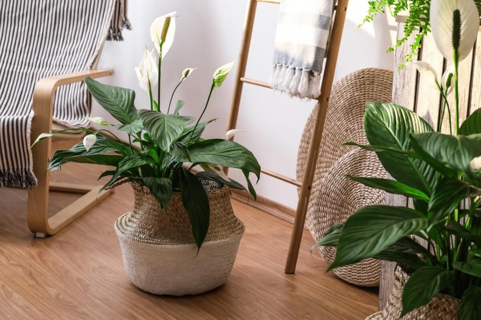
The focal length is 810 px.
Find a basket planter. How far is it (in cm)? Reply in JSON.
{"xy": [176, 245], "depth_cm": 215.5}
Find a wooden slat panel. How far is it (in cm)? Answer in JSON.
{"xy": [404, 100], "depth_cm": 201.7}
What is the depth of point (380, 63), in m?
2.533
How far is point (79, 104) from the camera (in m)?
2.840
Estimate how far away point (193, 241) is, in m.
2.175
